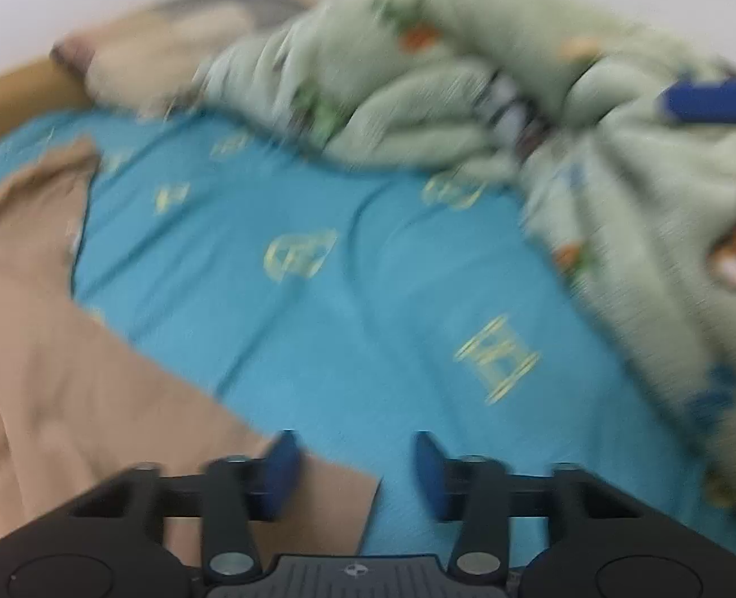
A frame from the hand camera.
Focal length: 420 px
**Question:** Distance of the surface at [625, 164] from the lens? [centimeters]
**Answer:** 27.0 centimeters

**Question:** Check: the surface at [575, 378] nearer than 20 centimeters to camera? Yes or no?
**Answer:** no

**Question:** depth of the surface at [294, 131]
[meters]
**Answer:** 0.461 meters

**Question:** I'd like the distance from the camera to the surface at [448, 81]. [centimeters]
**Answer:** 39.7 centimeters

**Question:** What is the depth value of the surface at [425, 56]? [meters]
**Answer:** 0.401 meters

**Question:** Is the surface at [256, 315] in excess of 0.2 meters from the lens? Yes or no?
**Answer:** yes

